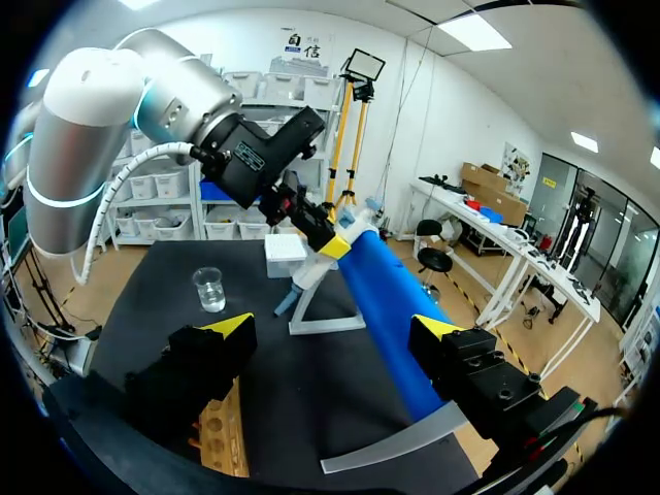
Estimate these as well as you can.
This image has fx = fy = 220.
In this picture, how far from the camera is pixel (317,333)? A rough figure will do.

Somewhere near 0.4 meters.

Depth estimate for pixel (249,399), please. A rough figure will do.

0.3 meters.

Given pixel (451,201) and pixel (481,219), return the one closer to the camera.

That would be pixel (481,219).

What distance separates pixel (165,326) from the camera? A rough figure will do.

It's 0.3 meters away.

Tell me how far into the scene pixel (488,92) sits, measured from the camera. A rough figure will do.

The camera is 2.2 meters from pixel (488,92).

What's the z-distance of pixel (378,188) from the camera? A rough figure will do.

Close to 2.6 meters.

